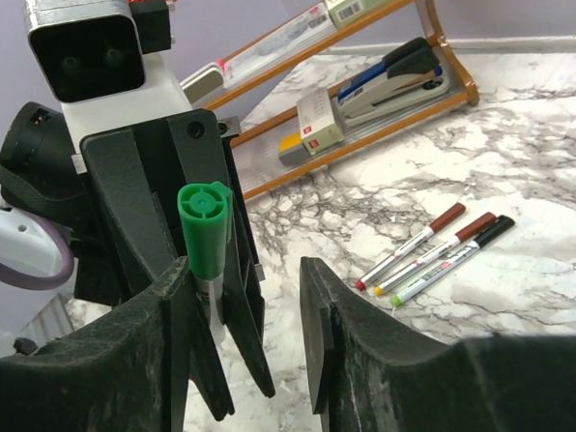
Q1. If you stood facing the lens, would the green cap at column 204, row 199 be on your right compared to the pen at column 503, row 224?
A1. yes

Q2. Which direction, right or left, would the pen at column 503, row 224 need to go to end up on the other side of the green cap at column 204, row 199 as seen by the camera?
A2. left

